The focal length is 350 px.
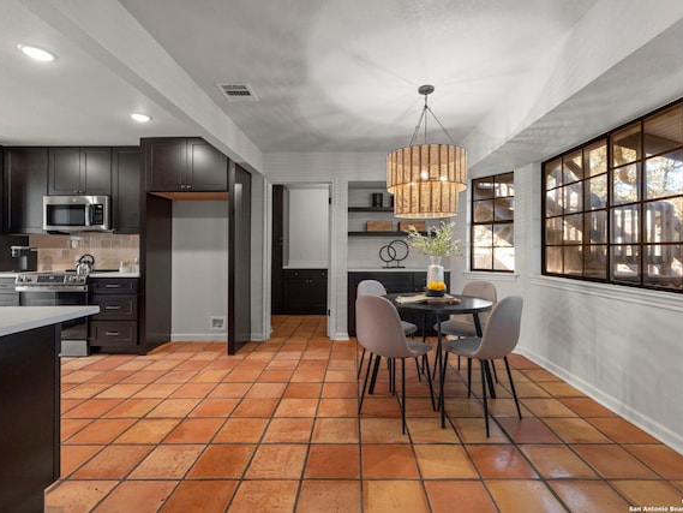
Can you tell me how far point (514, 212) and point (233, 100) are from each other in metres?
3.14

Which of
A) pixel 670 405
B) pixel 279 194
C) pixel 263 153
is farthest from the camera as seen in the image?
pixel 279 194

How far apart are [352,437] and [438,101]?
272 centimetres

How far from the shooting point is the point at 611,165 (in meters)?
2.73

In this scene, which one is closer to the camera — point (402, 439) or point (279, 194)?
point (402, 439)

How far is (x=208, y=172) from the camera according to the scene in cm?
395

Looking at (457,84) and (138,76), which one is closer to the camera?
(138,76)

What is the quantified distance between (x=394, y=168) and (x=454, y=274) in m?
2.37

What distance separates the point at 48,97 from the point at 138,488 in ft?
9.90

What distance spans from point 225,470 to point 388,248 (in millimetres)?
3883

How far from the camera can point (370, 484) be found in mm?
1743

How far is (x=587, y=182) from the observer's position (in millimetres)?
3018

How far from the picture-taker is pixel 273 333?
4992mm

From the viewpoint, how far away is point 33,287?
3.81 meters

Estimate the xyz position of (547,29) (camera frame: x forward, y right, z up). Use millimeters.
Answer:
(2067, 1222, 1341)

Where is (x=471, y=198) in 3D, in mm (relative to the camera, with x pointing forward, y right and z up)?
(4551, 1684, 745)

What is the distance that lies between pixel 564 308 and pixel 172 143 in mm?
4317

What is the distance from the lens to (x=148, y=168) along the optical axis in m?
3.96

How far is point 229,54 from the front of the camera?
2.37 metres

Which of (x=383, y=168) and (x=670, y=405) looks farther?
(x=383, y=168)

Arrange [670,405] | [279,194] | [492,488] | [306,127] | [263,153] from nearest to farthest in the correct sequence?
[492,488] → [670,405] → [306,127] → [263,153] → [279,194]

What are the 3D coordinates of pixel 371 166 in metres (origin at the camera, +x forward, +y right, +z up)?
(4.68, 0.40, 1.19)

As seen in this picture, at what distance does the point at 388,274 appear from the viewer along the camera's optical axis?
472 cm
